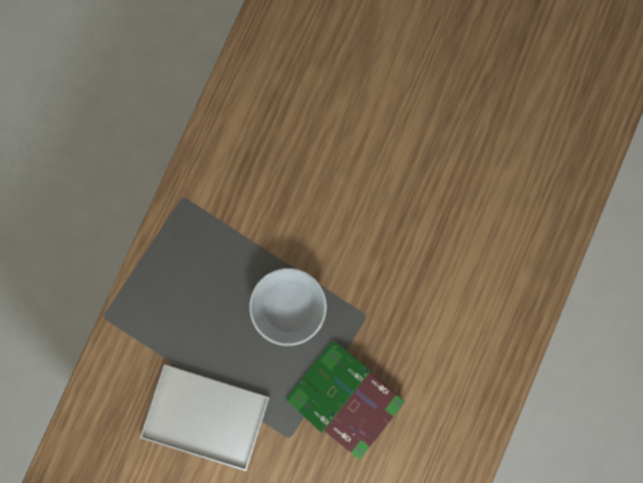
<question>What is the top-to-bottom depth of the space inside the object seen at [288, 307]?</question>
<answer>50 mm</answer>
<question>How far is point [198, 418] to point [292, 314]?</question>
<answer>243 mm</answer>
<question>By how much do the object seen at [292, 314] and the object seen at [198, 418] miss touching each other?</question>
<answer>102 mm</answer>
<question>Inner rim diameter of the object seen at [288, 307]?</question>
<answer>123 mm</answer>
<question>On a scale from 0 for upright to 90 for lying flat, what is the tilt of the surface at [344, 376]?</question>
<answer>65 deg</answer>
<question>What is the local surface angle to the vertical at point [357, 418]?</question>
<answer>90 deg</answer>
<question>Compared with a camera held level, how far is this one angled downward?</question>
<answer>86 deg</answer>
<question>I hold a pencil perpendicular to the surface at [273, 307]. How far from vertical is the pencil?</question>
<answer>0 deg</answer>
